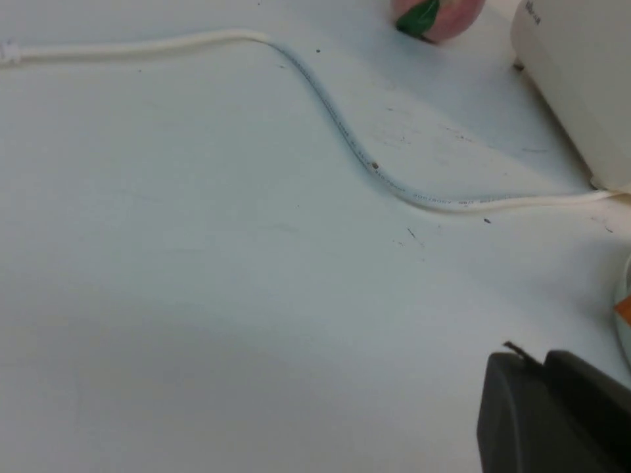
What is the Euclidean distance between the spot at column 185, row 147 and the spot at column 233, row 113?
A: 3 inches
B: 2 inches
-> B
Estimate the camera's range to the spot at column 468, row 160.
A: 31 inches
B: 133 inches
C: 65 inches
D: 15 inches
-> D
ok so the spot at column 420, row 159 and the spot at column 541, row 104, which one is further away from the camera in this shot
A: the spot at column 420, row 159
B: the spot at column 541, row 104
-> B
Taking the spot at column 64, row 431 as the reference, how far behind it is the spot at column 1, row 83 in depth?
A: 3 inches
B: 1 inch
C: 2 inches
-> A
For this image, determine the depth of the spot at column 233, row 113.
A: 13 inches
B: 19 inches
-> A
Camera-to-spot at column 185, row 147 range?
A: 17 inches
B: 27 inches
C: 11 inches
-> C
